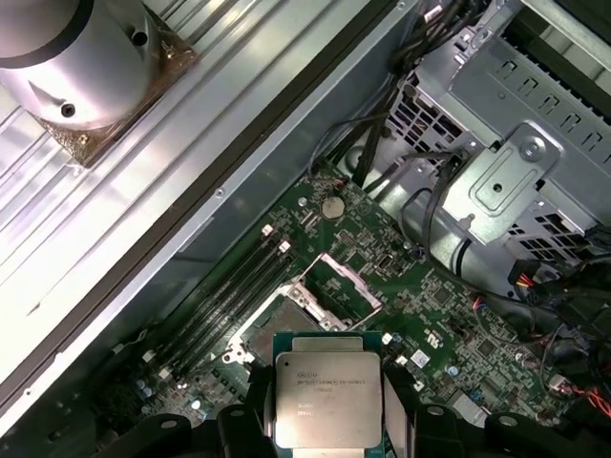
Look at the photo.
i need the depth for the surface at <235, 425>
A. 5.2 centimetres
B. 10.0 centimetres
B
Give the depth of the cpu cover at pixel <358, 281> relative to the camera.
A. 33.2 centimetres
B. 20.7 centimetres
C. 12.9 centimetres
A
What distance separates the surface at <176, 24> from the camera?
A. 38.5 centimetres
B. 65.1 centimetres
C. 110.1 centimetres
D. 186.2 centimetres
A
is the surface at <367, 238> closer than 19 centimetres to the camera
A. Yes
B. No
B
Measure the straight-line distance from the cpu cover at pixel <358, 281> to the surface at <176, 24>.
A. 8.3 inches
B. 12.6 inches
B
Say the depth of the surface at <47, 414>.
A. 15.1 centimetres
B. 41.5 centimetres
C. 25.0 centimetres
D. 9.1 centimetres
C
